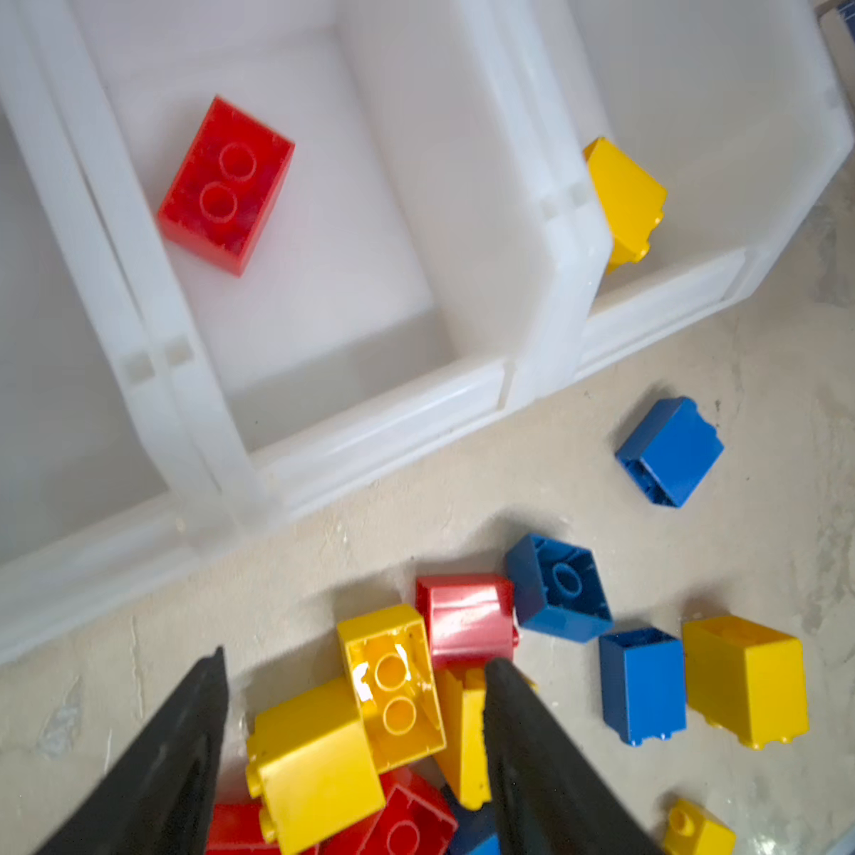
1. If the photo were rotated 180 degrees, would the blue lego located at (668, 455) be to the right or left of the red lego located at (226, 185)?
left
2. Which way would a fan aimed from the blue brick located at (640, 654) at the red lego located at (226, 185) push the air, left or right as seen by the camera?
left
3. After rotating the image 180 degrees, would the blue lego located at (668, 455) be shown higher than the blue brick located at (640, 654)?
no
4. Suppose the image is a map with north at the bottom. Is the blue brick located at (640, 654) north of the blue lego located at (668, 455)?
yes
